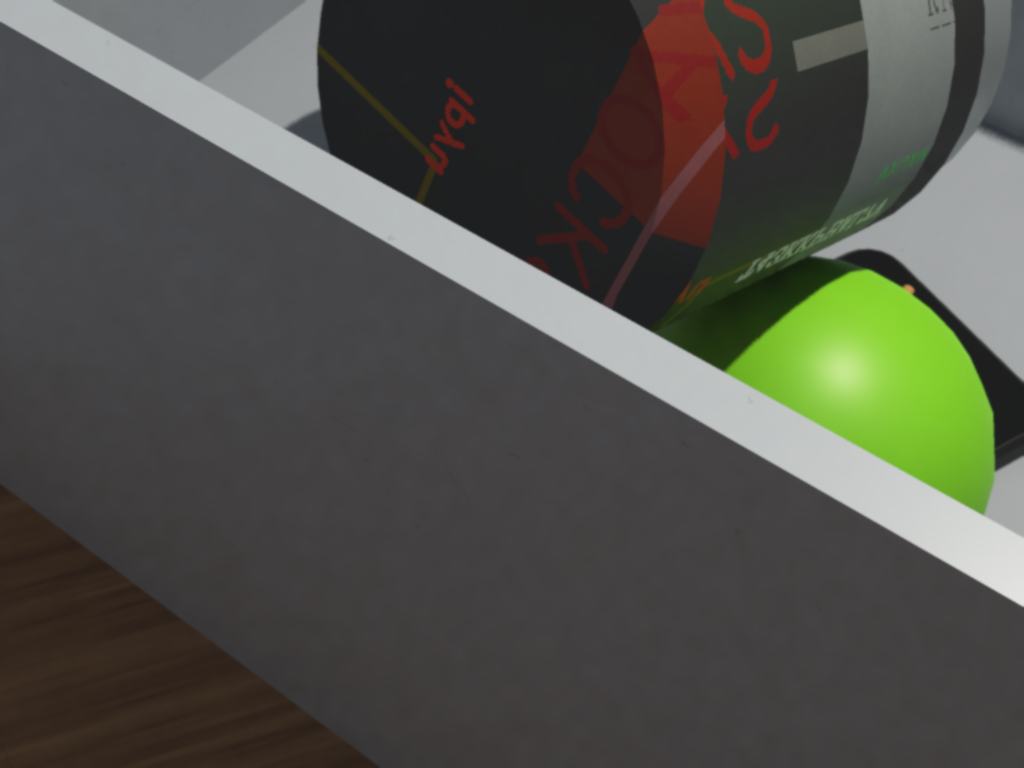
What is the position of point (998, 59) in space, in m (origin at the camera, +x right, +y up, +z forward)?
(0.090, 0.060, 0.275)

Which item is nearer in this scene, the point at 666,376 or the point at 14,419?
the point at 666,376

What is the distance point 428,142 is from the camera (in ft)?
0.778

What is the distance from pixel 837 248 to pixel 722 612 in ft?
0.776

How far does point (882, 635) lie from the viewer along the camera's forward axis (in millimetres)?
159

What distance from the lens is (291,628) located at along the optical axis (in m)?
0.287

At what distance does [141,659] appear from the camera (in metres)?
0.326

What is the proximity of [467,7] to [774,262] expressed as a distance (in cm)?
6.5

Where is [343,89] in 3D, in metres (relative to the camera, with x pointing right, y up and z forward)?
(-0.028, 0.049, 0.247)

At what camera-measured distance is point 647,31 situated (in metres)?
0.202

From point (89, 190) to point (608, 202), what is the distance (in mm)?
74

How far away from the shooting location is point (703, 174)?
0.683 ft

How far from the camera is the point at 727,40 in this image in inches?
8.07

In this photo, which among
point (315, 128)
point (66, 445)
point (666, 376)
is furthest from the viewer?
point (315, 128)

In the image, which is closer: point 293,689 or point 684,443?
point 684,443

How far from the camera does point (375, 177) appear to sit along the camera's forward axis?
0.248 m

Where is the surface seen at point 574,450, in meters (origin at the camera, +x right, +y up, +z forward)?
(0.007, -0.008, 0.174)

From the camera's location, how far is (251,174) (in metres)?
0.179

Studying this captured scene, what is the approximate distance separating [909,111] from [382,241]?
11.5cm

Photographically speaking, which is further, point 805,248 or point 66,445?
point 66,445

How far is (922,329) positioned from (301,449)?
12.0cm

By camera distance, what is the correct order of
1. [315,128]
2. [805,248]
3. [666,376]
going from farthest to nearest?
[315,128] > [805,248] > [666,376]

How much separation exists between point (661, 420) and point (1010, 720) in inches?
1.87
